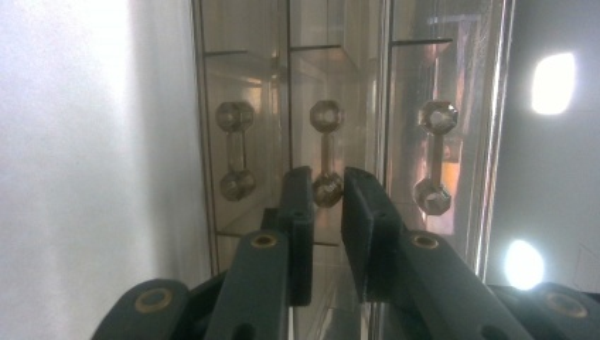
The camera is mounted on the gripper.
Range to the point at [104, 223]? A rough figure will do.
about 3 inches
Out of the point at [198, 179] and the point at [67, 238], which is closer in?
the point at [67, 238]
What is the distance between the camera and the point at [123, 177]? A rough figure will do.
about 4 inches
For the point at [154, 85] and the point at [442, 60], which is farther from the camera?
the point at [154, 85]
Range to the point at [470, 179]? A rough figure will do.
about 3 inches
